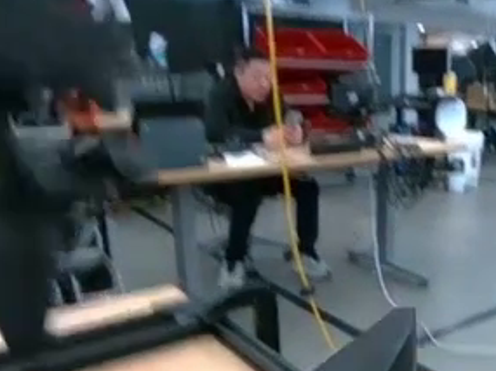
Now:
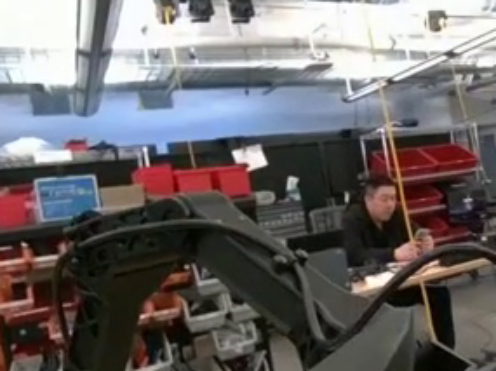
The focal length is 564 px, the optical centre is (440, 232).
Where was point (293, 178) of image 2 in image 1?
[159, 37]
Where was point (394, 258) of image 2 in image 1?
[260, 140]
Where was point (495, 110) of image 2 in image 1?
[396, 8]
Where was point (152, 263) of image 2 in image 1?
moved
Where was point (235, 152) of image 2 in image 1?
out of view
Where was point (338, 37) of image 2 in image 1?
out of view
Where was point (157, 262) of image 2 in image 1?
moved
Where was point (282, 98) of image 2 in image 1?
out of view
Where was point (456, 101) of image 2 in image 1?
out of view
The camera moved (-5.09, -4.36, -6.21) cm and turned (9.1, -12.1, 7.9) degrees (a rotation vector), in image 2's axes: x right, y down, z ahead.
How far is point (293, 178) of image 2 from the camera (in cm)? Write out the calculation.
Match in image 1: (159, 37)
Lens distortion: small
Corrected for the turn = (159, 37) rotated by (-9.1, 12.1, -7.9) degrees = (287, 172)
Parallax in x = 287 − 293 = -6 px, too small to triangulate
Estimated depth ≈ 502.3 cm
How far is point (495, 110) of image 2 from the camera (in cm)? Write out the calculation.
Match in image 1: (396, 8)
Lens distortion: small
Corrected for the turn = (396, 8) rotated by (-9.1, 12.1, -7.9) degrees = (492, 106)
Parallax in y = 106 − 110 = -4 px, too small to triangulate
Estimated depth ≈ 571.4 cm
